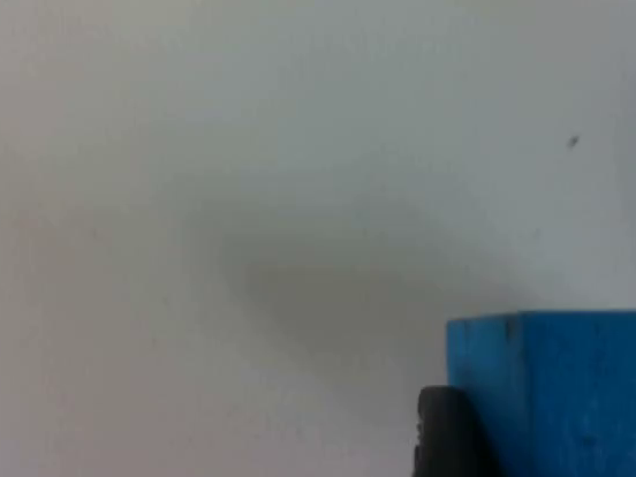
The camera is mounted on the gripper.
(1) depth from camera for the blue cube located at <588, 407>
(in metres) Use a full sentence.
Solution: From the viewpoint of this photo, the blue cube located at <588, 407> is 0.087 m away.
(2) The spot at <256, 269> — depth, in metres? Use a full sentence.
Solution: The distance between the lens and the spot at <256, 269> is 0.167 m.
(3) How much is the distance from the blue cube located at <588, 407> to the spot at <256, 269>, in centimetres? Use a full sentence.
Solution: The blue cube located at <588, 407> and the spot at <256, 269> are 9.5 cm apart.
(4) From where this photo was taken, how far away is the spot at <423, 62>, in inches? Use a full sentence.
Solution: The camera is separated from the spot at <423, 62> by 6.9 in.
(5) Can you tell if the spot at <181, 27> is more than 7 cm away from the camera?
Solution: Yes.
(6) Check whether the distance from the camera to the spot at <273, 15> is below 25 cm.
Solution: Yes.
